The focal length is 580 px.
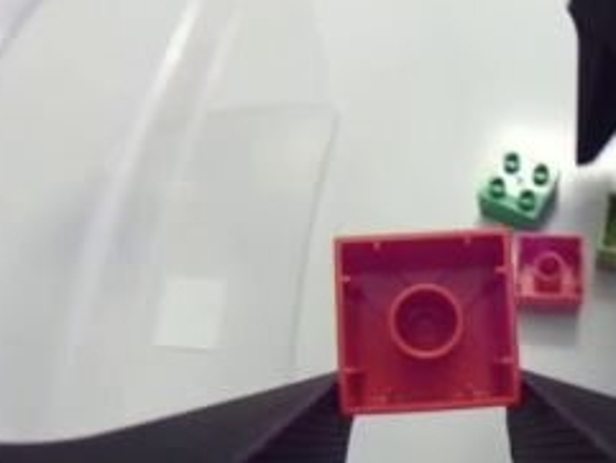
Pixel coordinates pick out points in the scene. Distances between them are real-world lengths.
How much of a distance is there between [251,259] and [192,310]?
0.044 metres

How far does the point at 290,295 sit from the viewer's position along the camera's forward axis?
30.2 centimetres

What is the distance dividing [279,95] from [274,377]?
0.182 metres

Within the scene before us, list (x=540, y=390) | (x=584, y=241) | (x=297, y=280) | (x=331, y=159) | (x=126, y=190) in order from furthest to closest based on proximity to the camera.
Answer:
(x=331, y=159)
(x=297, y=280)
(x=584, y=241)
(x=126, y=190)
(x=540, y=390)

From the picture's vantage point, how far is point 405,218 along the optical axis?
0.988 ft

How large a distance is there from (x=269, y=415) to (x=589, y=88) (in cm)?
21.2

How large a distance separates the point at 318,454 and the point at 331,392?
1.2cm

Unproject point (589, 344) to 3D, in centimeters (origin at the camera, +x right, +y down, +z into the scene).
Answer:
(12.8, 5.3, 24.1)

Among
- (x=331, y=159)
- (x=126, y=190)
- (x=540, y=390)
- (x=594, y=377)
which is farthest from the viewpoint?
(x=331, y=159)

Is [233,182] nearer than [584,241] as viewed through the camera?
No

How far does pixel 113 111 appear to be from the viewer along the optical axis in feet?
1.387

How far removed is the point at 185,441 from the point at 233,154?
0.305m

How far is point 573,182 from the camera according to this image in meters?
0.279

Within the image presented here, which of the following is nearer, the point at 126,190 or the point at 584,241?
the point at 126,190

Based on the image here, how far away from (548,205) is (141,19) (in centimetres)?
37.8

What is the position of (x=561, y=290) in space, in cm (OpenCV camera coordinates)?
(11.3, 2.7, 24.2)

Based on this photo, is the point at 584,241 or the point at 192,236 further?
the point at 192,236

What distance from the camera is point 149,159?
5.24 inches

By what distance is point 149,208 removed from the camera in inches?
5.25

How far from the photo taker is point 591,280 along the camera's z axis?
25.3 centimetres

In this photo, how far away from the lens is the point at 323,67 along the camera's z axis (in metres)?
0.372

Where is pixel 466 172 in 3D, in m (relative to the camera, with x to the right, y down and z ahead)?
(0.085, -0.032, 0.302)

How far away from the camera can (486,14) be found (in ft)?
1.159
